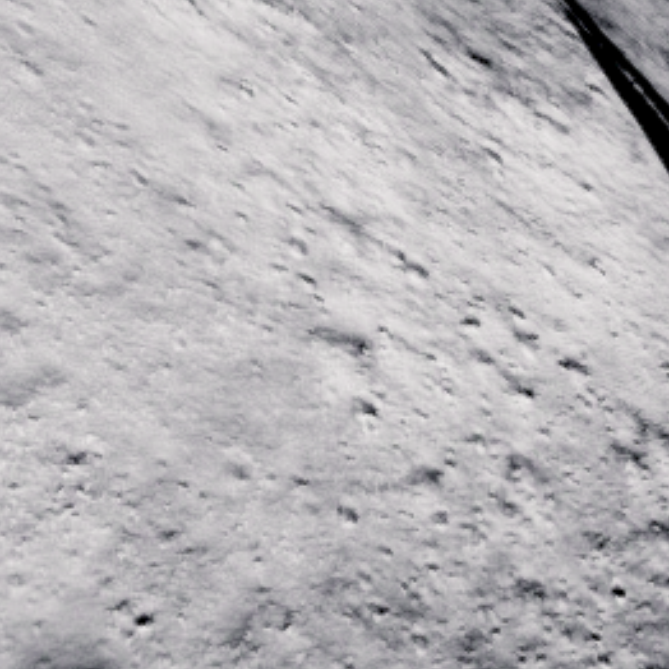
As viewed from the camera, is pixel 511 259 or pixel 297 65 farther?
pixel 511 259

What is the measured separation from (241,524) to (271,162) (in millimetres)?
7482

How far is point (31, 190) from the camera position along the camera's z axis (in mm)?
12164

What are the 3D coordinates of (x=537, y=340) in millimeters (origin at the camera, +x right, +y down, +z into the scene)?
(5349, 86, 21237)

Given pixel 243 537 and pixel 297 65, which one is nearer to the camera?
pixel 243 537

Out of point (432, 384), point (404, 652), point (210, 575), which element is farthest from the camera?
point (432, 384)

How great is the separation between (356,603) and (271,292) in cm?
533

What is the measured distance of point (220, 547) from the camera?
1213cm

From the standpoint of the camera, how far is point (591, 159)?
1182 inches

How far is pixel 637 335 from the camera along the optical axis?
25055mm

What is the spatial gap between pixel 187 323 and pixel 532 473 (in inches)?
350

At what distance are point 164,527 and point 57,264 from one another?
3.87m

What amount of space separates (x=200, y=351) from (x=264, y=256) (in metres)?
2.77

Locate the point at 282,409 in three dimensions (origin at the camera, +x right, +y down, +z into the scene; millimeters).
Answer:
(-783, 1125, 14173)

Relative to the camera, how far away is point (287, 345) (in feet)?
49.1

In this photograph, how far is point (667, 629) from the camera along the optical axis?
1869 cm

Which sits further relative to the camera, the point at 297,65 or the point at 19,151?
the point at 297,65

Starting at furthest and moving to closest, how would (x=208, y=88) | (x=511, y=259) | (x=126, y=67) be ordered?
(x=511, y=259) > (x=208, y=88) > (x=126, y=67)

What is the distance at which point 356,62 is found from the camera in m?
21.2

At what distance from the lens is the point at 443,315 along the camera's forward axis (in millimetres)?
18825

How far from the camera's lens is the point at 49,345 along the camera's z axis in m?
11.4

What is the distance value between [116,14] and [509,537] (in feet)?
41.5

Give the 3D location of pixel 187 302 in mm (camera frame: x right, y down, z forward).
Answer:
(-2292, -612, 13619)
